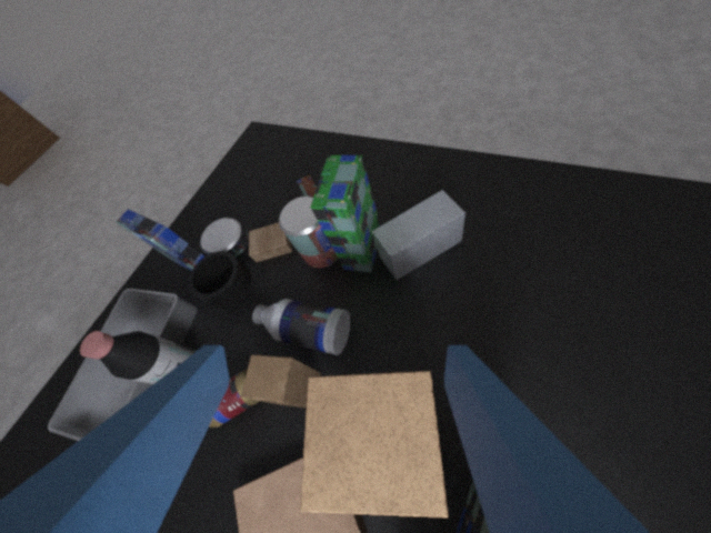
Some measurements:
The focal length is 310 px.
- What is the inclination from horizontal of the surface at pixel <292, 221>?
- 0°
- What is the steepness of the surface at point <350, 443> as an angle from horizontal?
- 0°
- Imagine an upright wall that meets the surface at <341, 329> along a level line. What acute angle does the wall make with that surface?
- 1°
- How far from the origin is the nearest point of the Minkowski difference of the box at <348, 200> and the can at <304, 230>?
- 13 millimeters
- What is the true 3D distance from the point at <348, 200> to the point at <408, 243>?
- 115 millimeters
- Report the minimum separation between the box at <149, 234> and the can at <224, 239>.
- 8 millimeters
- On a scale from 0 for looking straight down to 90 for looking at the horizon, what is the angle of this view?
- 31°
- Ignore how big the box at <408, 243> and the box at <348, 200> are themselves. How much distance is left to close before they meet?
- 8 millimeters
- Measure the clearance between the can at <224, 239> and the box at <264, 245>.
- 15 millimeters
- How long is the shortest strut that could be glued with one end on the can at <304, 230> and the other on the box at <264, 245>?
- 23 millimeters
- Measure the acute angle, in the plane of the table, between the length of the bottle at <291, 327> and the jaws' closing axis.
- 15°
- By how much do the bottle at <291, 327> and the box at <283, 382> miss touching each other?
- 27 millimeters
